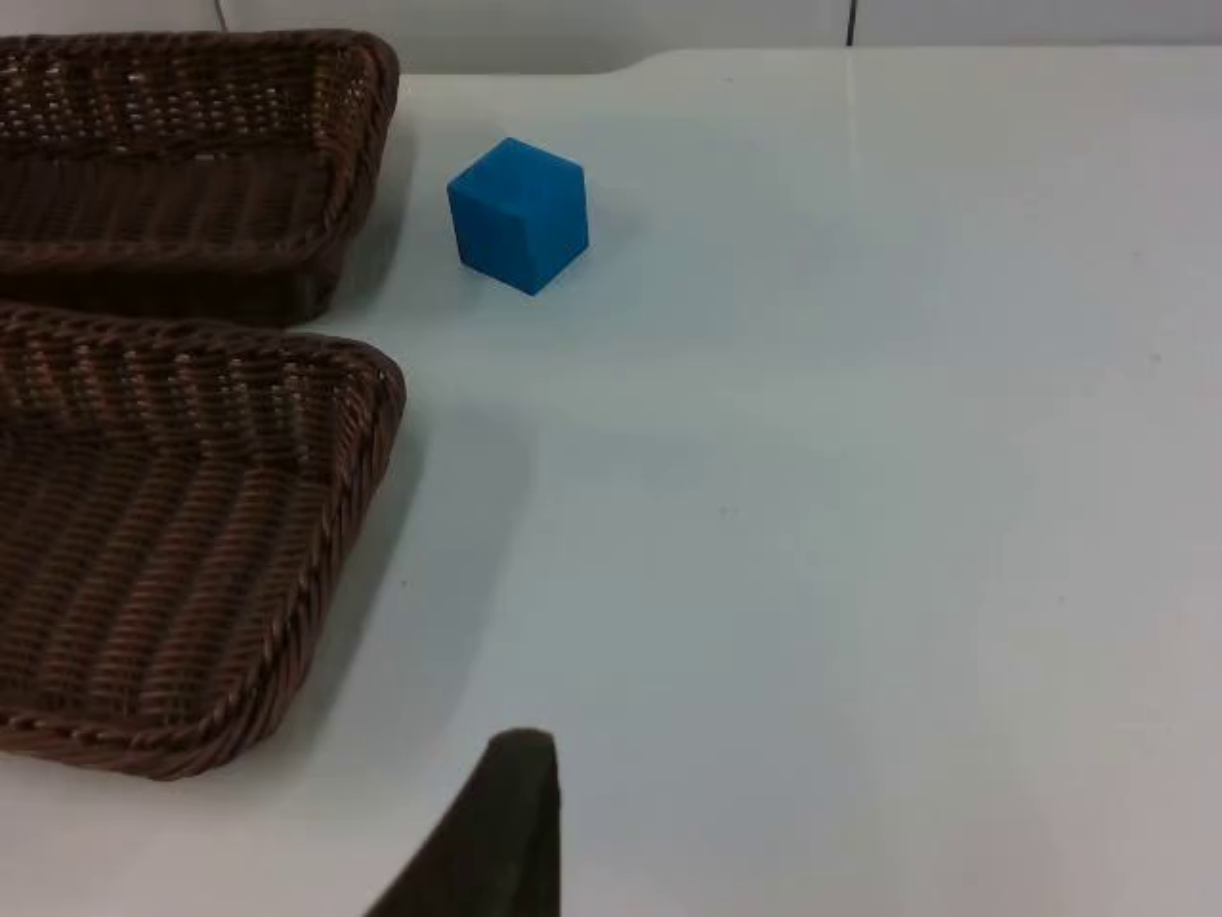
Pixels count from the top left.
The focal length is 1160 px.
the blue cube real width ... 0.08 m
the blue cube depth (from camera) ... 0.56 m
